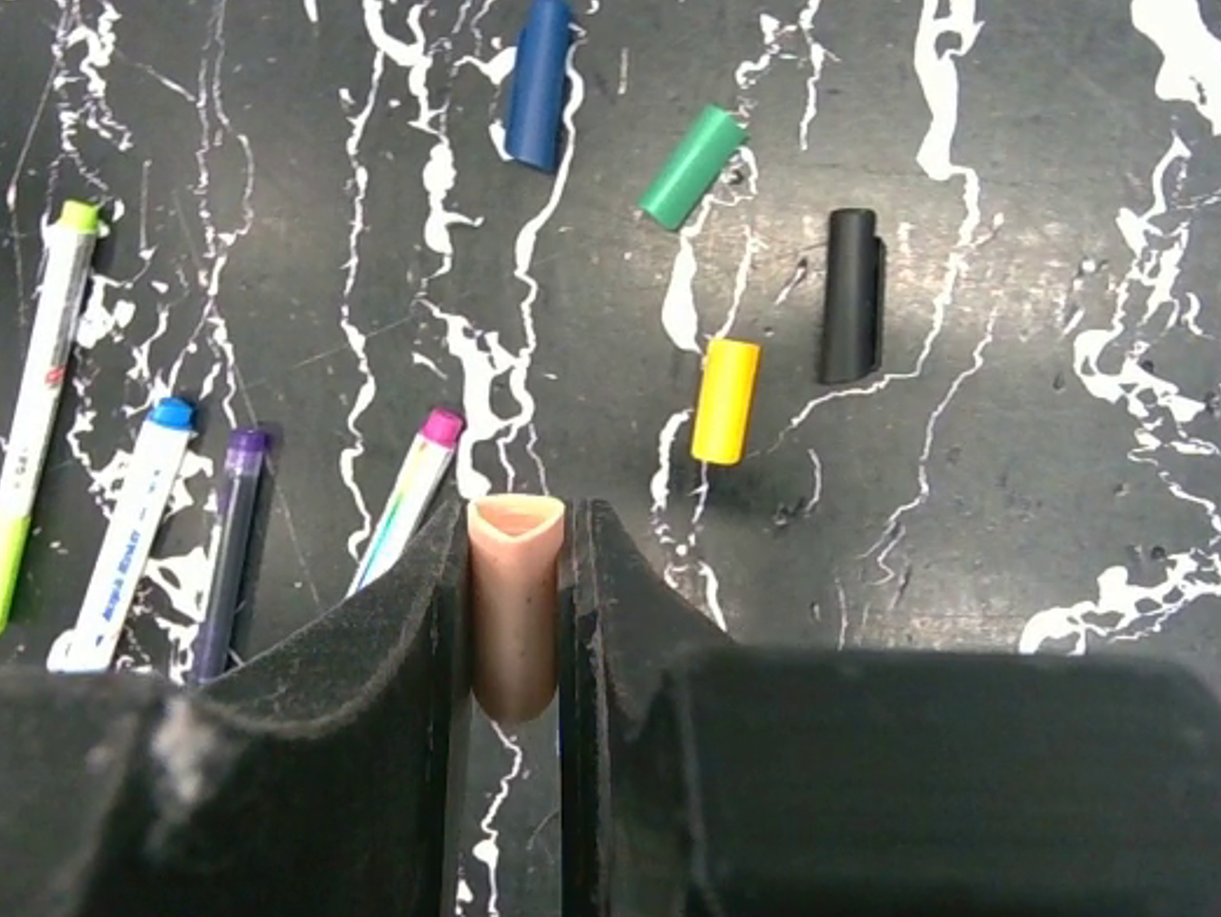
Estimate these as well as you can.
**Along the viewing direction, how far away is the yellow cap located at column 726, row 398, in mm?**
The yellow cap located at column 726, row 398 sits about 226 mm away.

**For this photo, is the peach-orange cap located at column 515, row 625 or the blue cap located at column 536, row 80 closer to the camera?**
I'd say the peach-orange cap.

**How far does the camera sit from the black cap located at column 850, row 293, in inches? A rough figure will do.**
Somewhere near 9 in.

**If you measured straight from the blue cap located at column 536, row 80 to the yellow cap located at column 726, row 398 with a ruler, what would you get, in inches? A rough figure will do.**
Best guess: 4 in.

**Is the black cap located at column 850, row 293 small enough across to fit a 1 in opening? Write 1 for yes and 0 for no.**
1

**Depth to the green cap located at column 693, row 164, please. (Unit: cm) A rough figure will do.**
22 cm, roughly.

